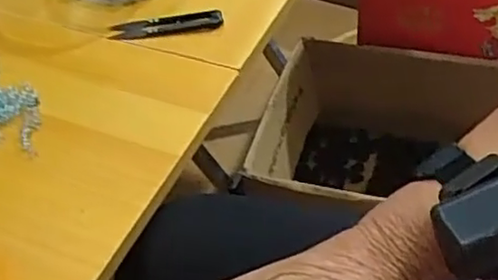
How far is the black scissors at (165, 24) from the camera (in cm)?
57.7
